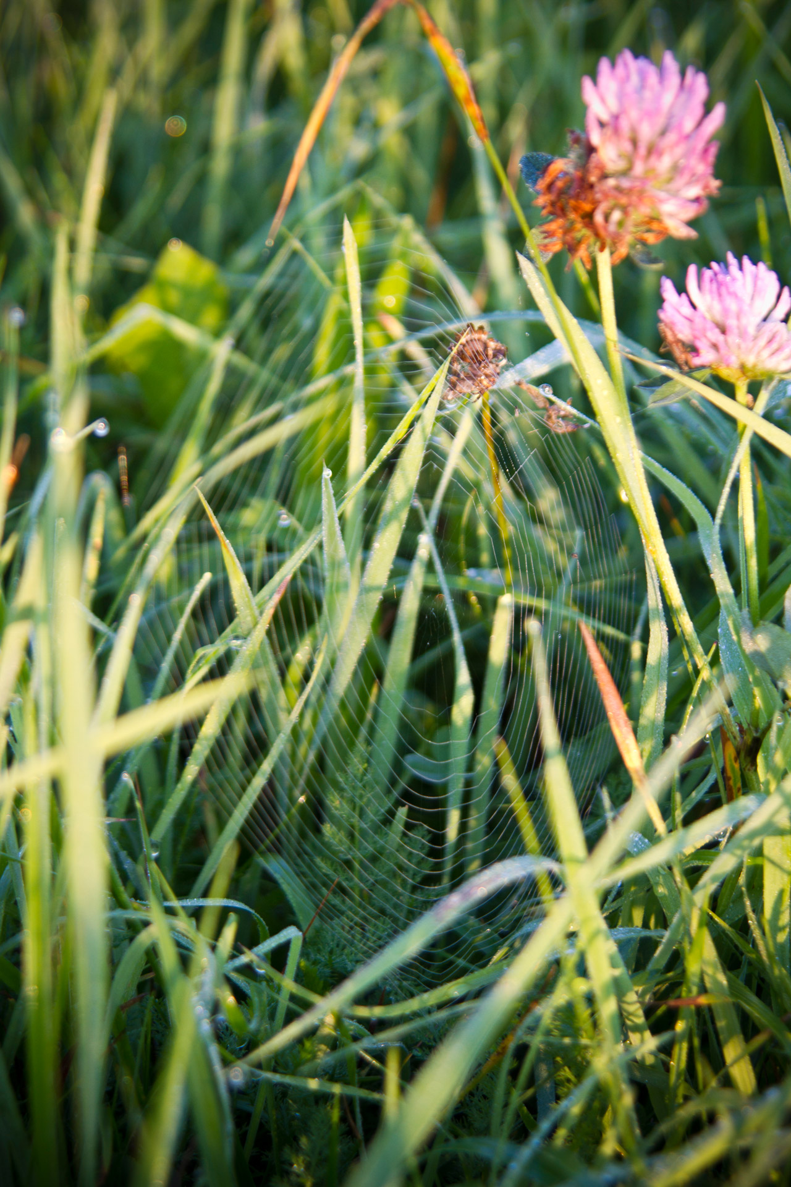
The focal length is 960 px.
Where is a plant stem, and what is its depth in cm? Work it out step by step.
Pixel: (747, 521)
Edge pixels: (740, 381), (754, 621)
Apparent size = √((754 - 740)² + (621 - 381)²) = 240 px
True size ≈ 4.2 cm
Depth = focal length × true size / apparent size = 960 × 4.2 / 240 = 16.8 cm
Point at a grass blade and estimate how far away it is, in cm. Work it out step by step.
Pixel: (357, 408)
Edge pixels: (346, 220), (357, 587)
Apparent size = √((357 - 346)² + (587 - 220)²) = 367 px
True size ≈ 7.3 cm
Depth = focal length × true size / apparent size = 960 × 7.3 / 367 = 19.1 cm
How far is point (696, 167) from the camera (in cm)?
14.2
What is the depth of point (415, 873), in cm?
18.4
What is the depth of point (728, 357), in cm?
15.5
